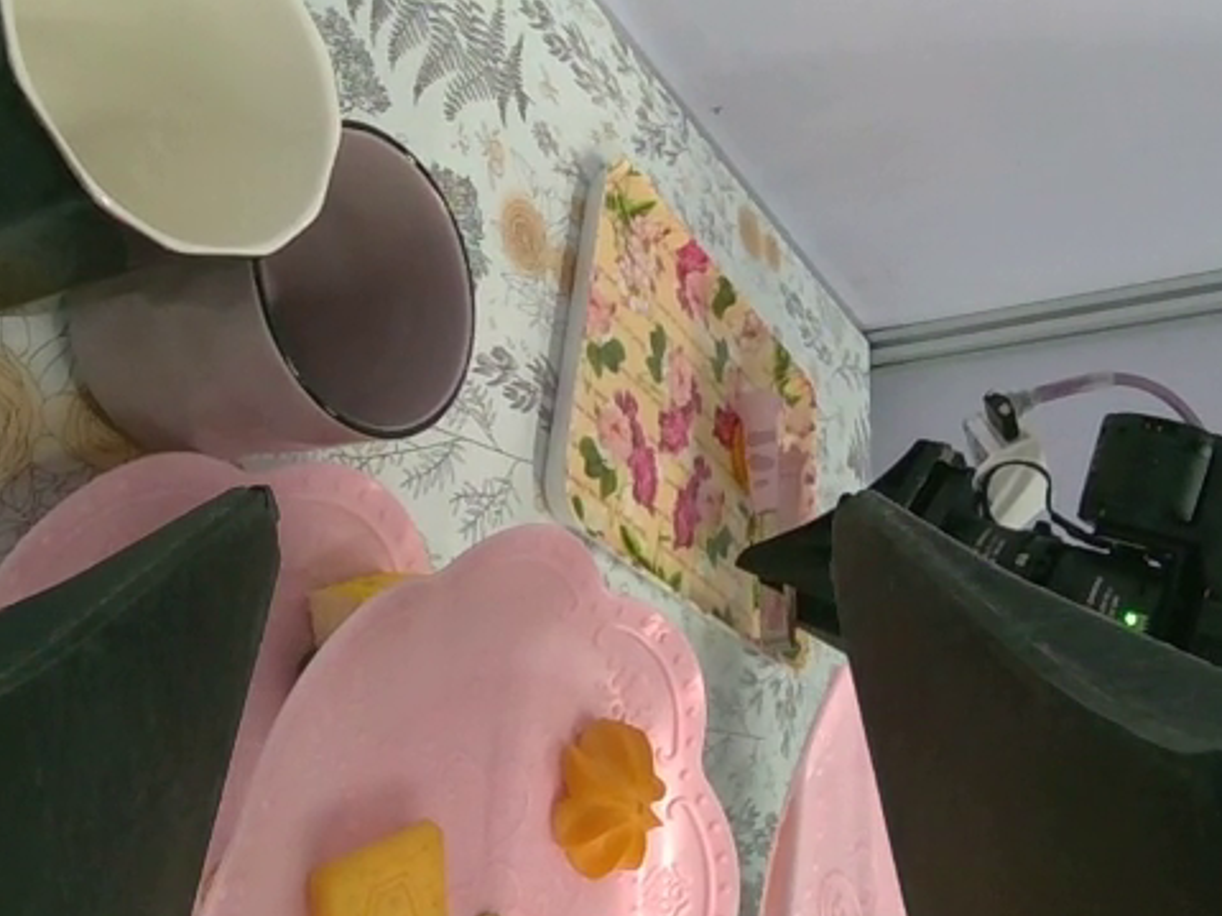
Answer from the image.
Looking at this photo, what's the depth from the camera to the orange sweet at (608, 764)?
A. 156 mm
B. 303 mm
B
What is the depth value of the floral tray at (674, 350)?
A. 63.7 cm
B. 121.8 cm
A
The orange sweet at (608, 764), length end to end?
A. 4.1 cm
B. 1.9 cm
A
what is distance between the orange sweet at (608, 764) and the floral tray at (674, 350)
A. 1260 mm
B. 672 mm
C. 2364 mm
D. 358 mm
D
